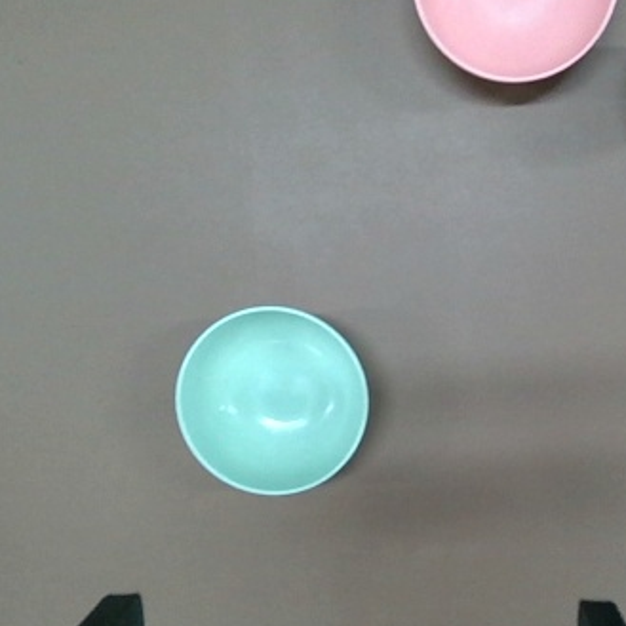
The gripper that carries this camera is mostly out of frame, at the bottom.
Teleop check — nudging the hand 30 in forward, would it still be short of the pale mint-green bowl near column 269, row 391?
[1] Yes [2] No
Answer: 2
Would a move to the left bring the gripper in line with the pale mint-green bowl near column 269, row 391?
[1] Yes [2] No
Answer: 1
